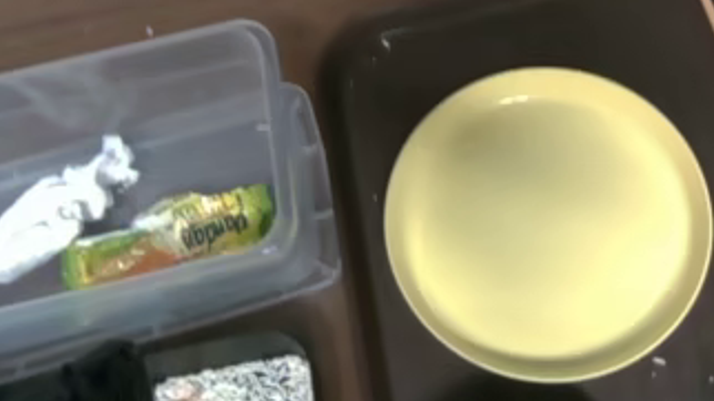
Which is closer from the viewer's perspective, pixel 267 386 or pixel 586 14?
pixel 267 386

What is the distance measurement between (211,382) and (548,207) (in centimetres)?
21.6

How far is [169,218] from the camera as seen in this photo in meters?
0.451

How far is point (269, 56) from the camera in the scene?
37.3cm

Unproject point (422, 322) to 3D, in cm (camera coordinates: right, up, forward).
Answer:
(3.6, -6.5, 39.8)

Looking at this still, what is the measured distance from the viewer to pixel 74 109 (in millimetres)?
449

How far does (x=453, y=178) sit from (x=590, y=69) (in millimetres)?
114

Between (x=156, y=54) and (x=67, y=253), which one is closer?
(x=156, y=54)

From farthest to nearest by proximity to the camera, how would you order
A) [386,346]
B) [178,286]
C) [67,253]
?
[67,253] → [386,346] → [178,286]

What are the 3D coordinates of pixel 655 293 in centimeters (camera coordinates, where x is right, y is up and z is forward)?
(16.5, -5.2, 38.9)

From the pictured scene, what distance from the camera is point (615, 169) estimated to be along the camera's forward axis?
0.414m

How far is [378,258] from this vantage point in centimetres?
43.3

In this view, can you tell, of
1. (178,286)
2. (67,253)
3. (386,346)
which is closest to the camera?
(178,286)

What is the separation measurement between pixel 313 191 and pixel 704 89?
24.9 centimetres

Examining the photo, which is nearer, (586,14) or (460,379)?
(460,379)

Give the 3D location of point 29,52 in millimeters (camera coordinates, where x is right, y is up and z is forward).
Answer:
(-235, 109, 542)

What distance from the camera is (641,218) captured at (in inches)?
15.81

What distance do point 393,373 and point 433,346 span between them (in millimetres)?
26

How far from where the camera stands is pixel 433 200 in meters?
0.433

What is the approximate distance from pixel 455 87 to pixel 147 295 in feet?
0.719

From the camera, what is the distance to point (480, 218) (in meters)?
0.423

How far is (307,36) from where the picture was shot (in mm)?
496

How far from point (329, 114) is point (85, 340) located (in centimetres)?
19.3
